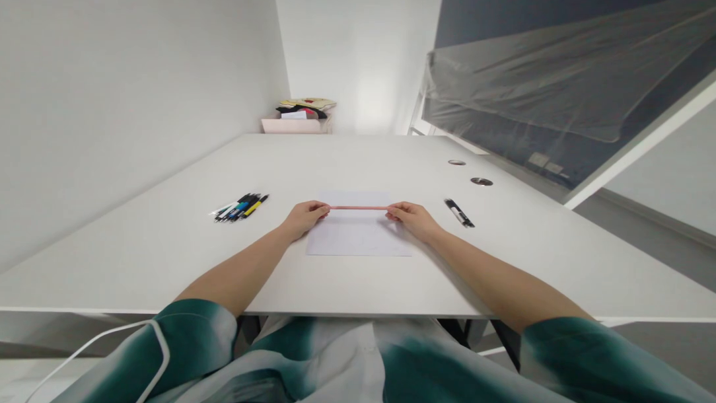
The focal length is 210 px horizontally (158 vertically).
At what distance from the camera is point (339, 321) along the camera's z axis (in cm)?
34.8

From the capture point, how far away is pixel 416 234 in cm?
43.2

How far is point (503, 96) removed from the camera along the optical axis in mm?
913

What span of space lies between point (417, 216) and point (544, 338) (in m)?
0.270

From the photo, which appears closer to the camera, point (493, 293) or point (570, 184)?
point (493, 293)

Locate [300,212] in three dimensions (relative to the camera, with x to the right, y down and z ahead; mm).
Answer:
(-123, 31, 425)

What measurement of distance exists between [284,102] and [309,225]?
196.4 cm

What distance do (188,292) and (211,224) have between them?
10.40 inches

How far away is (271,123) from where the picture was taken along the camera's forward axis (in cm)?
143.5

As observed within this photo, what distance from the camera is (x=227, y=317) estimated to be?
246 millimetres

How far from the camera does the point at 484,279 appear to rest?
12.88 inches

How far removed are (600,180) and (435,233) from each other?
1.891 ft

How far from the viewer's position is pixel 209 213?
495 millimetres

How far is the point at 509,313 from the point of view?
296 millimetres

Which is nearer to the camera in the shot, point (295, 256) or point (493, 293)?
point (493, 293)

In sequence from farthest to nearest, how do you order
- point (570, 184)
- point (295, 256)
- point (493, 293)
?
point (570, 184) > point (295, 256) > point (493, 293)

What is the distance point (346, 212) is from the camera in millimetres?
533

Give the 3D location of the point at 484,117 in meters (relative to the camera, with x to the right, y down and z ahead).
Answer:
(0.617, -0.544, 1.083)

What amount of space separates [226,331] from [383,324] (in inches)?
9.60

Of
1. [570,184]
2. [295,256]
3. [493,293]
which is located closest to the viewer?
[493,293]

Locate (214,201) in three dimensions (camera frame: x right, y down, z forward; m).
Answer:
(-0.399, 0.001, 0.537)

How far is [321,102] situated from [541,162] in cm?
189.2
